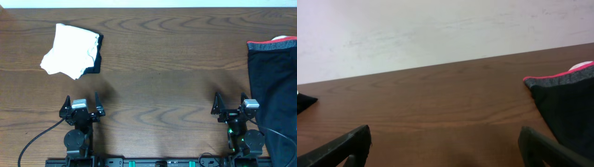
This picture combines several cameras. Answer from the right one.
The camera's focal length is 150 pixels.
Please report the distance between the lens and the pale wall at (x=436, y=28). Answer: roughly 54.8 cm
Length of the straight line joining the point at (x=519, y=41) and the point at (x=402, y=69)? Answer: roughly 47.3 cm
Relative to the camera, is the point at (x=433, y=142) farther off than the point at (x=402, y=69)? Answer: no
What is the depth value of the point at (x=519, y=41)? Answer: roughly 56.1 cm
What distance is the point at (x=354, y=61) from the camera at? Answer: roughly 63.4 cm
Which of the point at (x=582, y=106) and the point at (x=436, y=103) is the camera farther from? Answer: the point at (x=436, y=103)
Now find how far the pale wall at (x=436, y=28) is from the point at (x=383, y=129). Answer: roughly 38.4 cm
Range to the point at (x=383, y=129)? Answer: roughly 35.3 cm
